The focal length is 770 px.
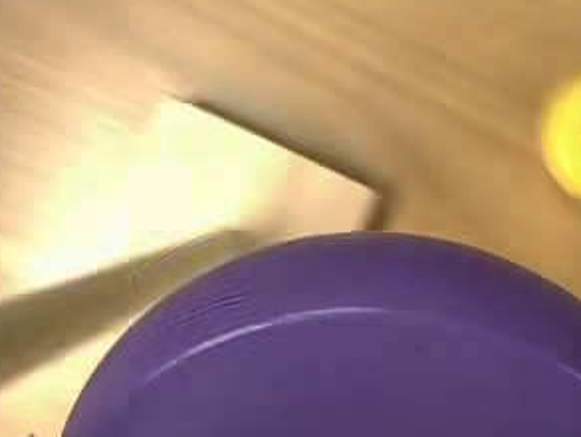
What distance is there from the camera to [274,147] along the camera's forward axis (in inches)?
11.04

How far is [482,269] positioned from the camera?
0.083 metres

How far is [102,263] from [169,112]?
0.070 m

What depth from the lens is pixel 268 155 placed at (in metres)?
0.281

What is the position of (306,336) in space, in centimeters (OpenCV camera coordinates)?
(0.2, 1.2, 7.6)

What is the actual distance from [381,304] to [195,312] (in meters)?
0.020

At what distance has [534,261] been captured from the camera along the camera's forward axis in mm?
285

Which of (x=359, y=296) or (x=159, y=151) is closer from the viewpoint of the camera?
(x=359, y=296)

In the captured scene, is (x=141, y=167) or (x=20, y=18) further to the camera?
(x=20, y=18)

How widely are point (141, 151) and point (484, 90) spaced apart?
13.5 cm

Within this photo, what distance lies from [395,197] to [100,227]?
0.385ft

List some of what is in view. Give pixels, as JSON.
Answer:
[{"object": "purple ring", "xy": [383, 420]}]

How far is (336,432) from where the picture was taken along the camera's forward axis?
79 millimetres

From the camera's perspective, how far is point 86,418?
3.39 inches

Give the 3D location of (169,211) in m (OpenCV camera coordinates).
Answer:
(-0.044, -0.003, 0.289)

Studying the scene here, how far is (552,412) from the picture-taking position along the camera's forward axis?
0.076m

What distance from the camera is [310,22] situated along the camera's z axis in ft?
0.963
